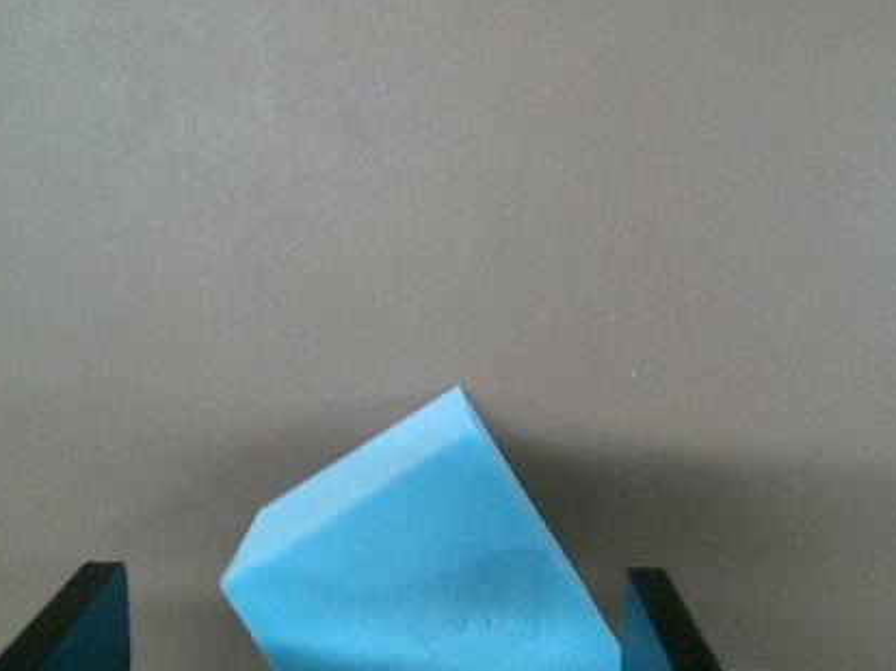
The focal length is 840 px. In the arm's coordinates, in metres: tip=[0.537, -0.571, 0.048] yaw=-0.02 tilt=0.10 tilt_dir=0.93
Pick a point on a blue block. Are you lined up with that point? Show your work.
Blue block: pixel (425, 604)
Going straight down, the gripper lands at: (378, 581)
Offset right in the picture ≈ 0.008 m
Offset up in the picture ≈ -0.002 m
Picture right, in the arm's axes = (cos(yaw), sin(yaw)) = (cos(-0.02), sin(-0.02)) = (1.000, -0.020)
Picture up, in the arm's axes = (-sin(yaw), cos(yaw)) = (0.020, 1.000)
Move = offset right × picture right + offset up × picture up = 0.008 × (1.000, -0.020) + (-0.002) × (0.020, 1.000) = (0.008, -0.002) m
New position = tip + move = (0.537, -0.571) + (0.008, -0.002) = (0.545, -0.573) m
Distance to move = √(0.008² + (-0.002)²) = 0.008 m
Lined up (within 0.02 m)? 0.008 < 0.02, so yes
